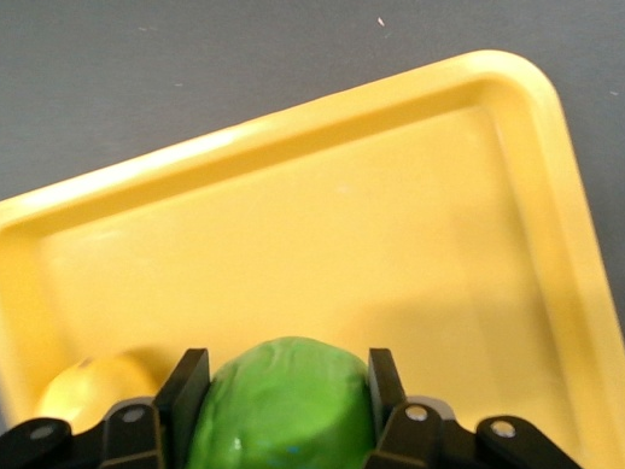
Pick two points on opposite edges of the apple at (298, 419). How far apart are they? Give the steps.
True size: about 4.9 cm
Edges: (198, 419), (372, 419)
Apparent size = 372 - 198 = 174 px
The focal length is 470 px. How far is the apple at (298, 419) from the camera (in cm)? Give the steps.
Depth = focal length * true size / apparent size = 470 * 4.9 / 174 = 13.2 cm
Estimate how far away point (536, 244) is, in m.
0.257
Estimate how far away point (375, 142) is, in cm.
26.1
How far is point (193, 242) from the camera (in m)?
0.272
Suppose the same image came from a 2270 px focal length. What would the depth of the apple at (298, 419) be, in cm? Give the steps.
Depth = focal length * true size / apparent size = 2270 * 4.9 / 174 = 63.9 cm
